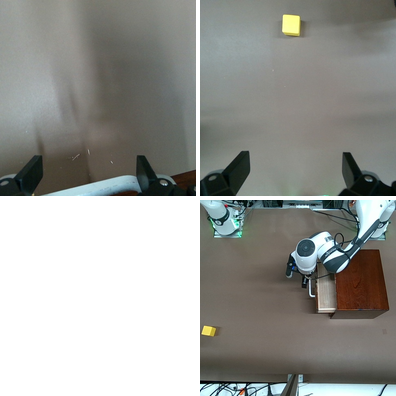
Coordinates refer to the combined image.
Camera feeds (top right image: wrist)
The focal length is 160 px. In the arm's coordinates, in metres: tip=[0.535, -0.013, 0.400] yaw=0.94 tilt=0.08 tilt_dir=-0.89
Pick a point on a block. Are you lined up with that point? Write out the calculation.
Block: at (290, 25)
Where the gripper would land: (305, 93)
Gap right in the picture ~ -0.039 m
Gap up in the picture ~ 0.213 m
Picture right, in the arm's axes = (cos(yaw), sin(yaw)) = (cos(0.94), sin(0.94)) = (0.590, 0.808)
Picture up, in the arm's axes = (-sin(yaw), cos(yaw)) = (-0.808, 0.590)
Move = gap right * picture right + gap up * picture up = -0.039 * (0.590, 0.808) + 0.213 * (-0.808, 0.590) = (-0.195, 0.094) m
Goal = tip + move = (0.535, -0.013) + (-0.195, 0.094) = (0.340, 0.081) m
Distance to move = sqrt((-0.195)**2 + 0.094**2) = 0.216 m
Lined up (within 0.02 m)? 0.216 >= 0.02, so no
